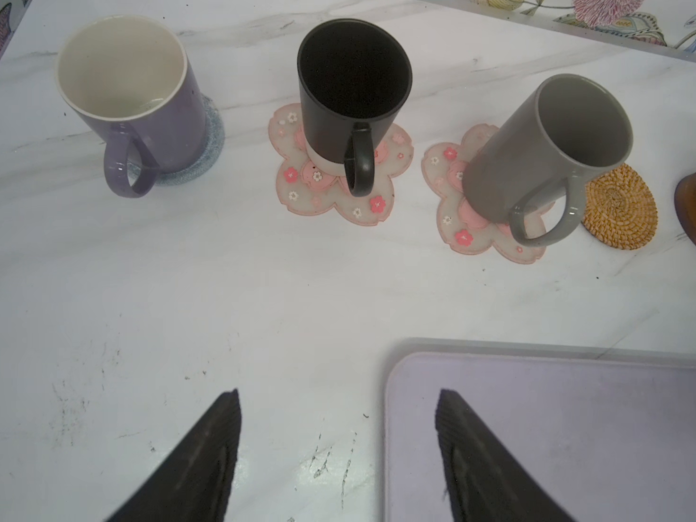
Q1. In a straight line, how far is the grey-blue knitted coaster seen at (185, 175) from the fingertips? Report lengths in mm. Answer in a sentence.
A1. The distance separating the grey-blue knitted coaster seen at (185, 175) from the fingertips is 270 millimetres.

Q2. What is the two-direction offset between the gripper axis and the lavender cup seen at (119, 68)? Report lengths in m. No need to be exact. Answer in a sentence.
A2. To center the lavender cup seen at (119, 68) on the tool axis, the gripper moves 0.18 metres left and 0.08 metres up.

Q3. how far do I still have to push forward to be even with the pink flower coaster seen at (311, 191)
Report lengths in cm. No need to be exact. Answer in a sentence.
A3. Along the gripper's pointing direction, the pink flower coaster seen at (311, 191) lies ahead of the fingertips by 24 centimetres.

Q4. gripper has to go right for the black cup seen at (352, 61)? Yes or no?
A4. Yes.

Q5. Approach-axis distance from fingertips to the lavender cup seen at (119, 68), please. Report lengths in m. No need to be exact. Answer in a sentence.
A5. The approach-axis offset between the TCP and the lavender cup seen at (119, 68) is 0.23 metres.

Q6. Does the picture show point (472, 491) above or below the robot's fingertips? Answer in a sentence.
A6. Point (472, 491) appears below the robot's fingertips in the picture.

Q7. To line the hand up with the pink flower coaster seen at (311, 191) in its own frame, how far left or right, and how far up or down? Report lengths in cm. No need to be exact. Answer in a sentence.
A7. To line the gripper up with the pink flower coaster seen at (311, 191) in its own frame, it should move 3 centimetres left and 2 centimetres down.

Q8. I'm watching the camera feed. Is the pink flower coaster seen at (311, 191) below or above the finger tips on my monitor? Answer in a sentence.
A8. The pink flower coaster seen at (311, 191) appears above the finger tips in the picture.

